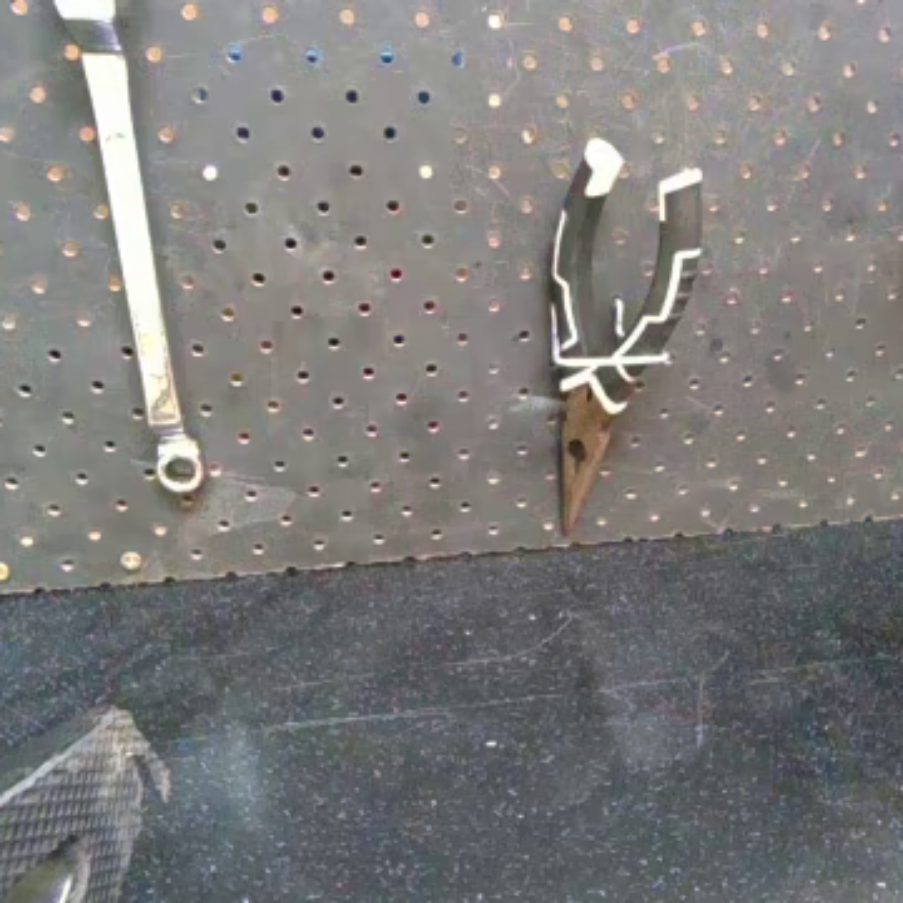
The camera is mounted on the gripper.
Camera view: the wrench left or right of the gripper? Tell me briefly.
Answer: With the gripper as reference, the wrench sits to the left.
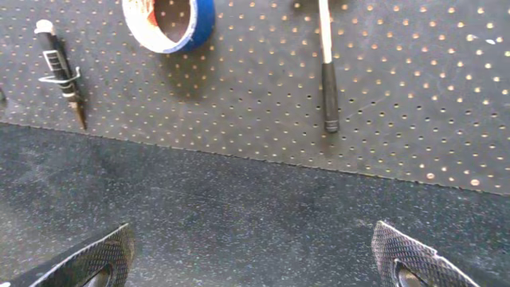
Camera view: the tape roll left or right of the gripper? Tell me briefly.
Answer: With the gripper as reference, the tape roll sits to the left.
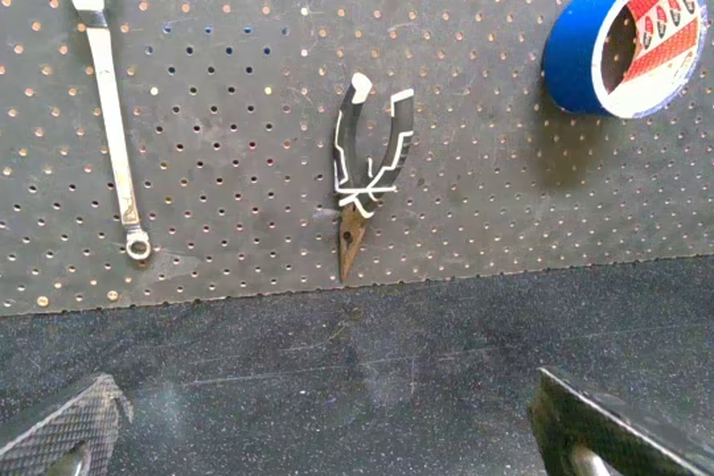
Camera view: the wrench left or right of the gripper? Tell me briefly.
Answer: With the gripper as reference, the wrench sits to the left.
